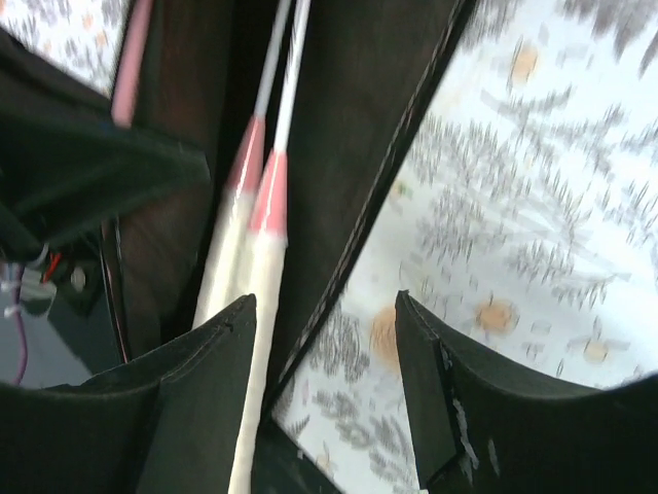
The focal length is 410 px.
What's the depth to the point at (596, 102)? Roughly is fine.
The z-distance from the camera to the point at (596, 102) is 19 cm.
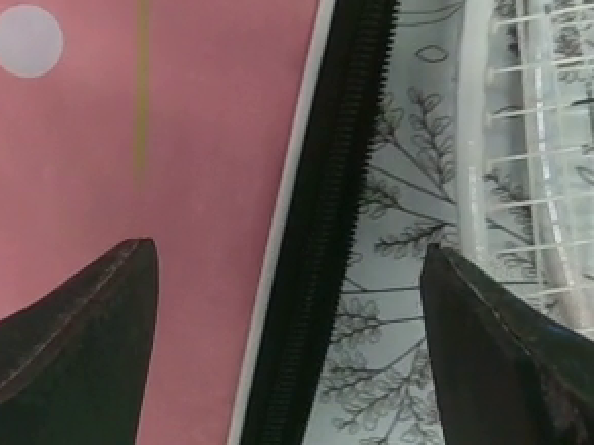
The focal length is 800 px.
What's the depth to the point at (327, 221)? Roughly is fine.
The z-distance from the camera to the point at (327, 221) is 18 cm.
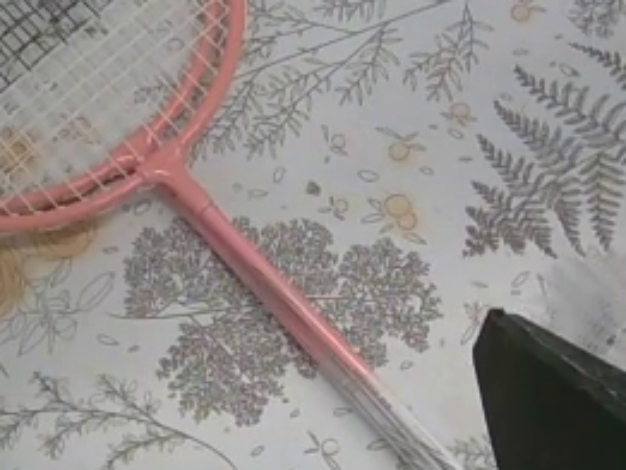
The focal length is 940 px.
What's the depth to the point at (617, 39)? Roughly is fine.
The z-distance from the camera to the point at (617, 39) is 44 cm.
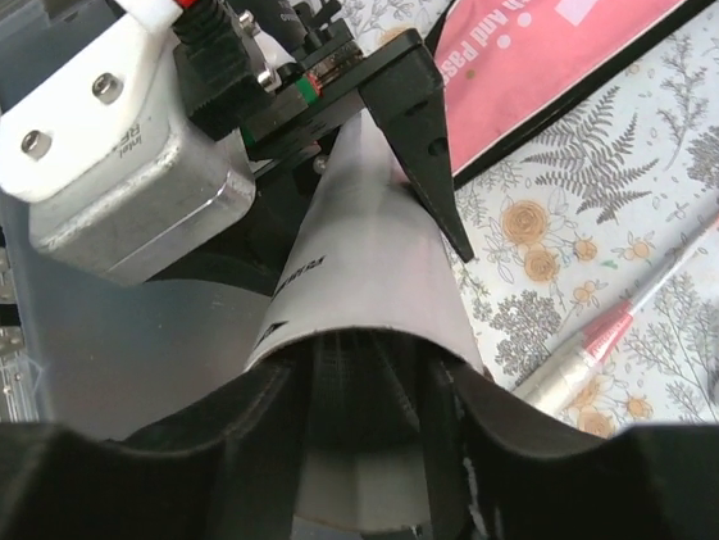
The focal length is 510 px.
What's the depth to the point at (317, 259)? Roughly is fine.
The z-distance from the camera to the point at (317, 259) is 15 cm.
